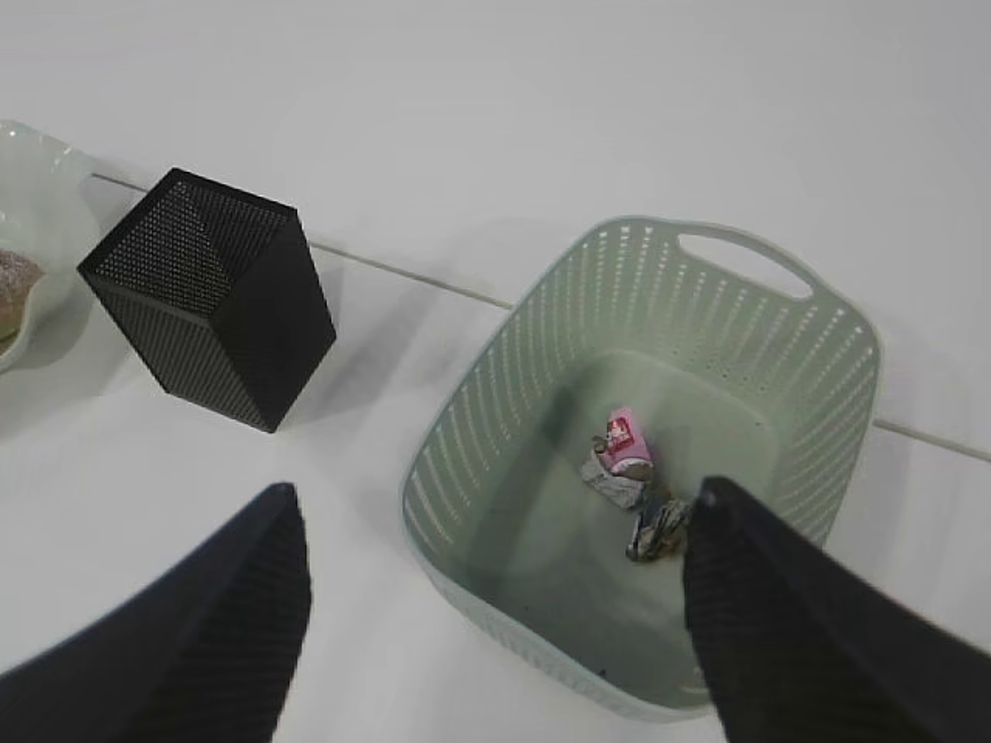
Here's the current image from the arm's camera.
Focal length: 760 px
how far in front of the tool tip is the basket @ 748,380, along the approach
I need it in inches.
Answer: Approx. 10.4 inches.
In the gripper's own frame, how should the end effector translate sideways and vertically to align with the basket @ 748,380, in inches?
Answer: Move 5.7 inches right and 4.6 inches down.
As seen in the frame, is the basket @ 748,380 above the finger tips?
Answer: Yes.
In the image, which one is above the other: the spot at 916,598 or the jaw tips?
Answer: In the image, the jaw tips are above the spot at 916,598.
